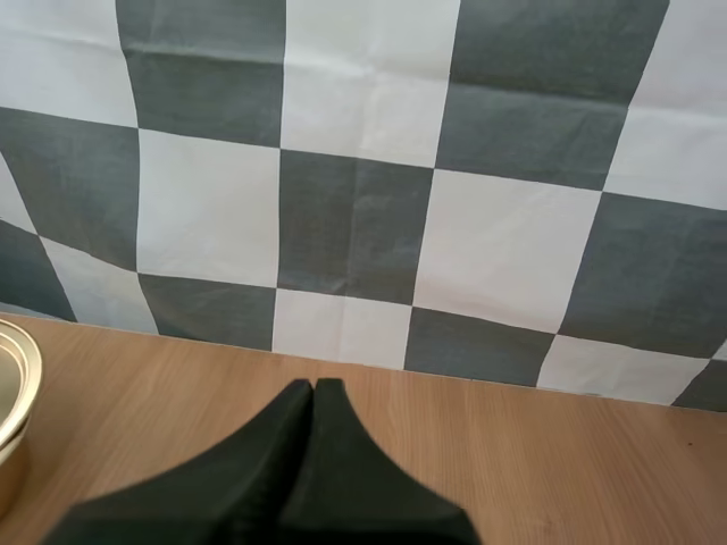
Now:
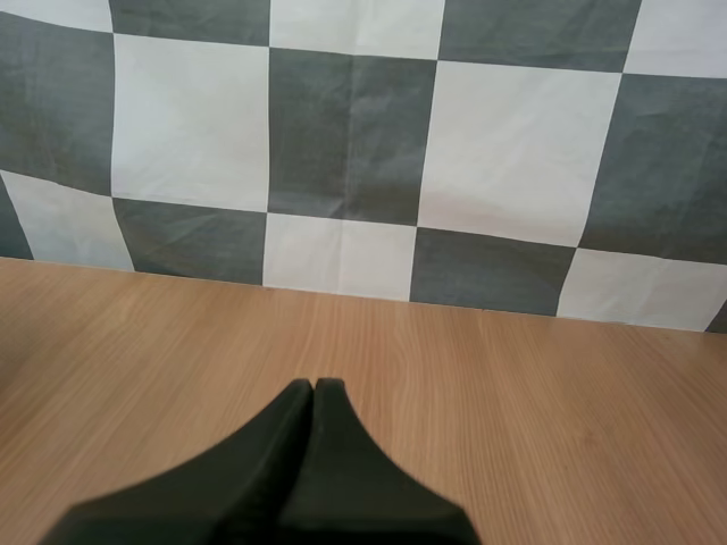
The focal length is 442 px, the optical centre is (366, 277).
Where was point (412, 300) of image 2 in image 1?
[406, 369]
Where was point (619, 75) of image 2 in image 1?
[599, 193]
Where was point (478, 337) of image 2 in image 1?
[462, 412]
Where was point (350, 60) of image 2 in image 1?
[354, 163]
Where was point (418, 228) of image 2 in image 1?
[413, 308]
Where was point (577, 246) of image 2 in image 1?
[556, 333]
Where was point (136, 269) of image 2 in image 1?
[160, 333]
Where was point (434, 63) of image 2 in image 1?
[431, 170]
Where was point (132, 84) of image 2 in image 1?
[155, 174]
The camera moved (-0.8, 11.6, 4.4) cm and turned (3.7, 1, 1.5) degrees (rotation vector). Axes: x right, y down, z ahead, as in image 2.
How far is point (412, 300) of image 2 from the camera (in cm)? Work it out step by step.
Match in image 1: (406, 369)
Lens distortion: small
Without the rotation = (406, 369) rotated by (-3.7, -1, -1.5) degrees = (402, 398)
Parallax in y = 398 - 300 = 98 px
Pixels from centre = 398 - 277 = 121 px
Depth = (focal length * move down - pixels from centre * move ahead) / parallax = (442 * 11.6 - 121 * 4.4) / 98 = (5127.2 - 532.4) / 98 = 4594.8 / 98 = 46.9 cm
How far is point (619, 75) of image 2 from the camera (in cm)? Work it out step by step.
Match in image 1: (599, 193)
Lens distortion: small
Without the rotation = (599, 193) rotated by (-3.7, -1, -1.5) degrees = (585, 217)
Parallax in y = 217 - 75 = 142 px
Pixels from centre = 217 - 277 = -60 px
Depth = (focal length * move down - pixels from centre * move ahead) / parallax = (442 * 11.6 - (-60) * 4.4) / 142 = (5127.2 - (-264)) / 142 = 5391.2 / 142 = 38.0 cm
